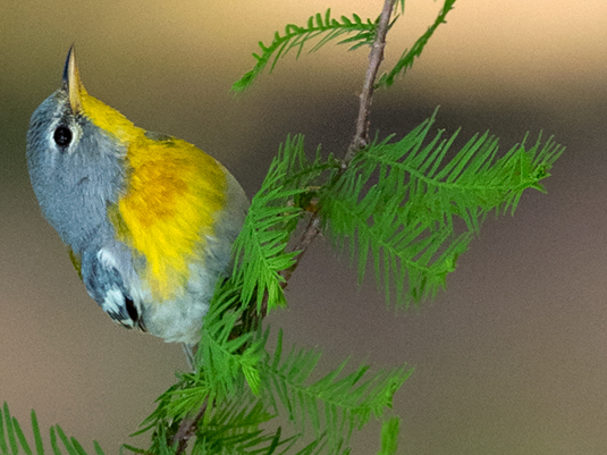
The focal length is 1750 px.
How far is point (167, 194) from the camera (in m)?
0.31
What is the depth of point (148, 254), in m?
0.31
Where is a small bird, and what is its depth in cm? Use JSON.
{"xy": [133, 209], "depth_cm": 31.6}
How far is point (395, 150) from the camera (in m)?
0.27
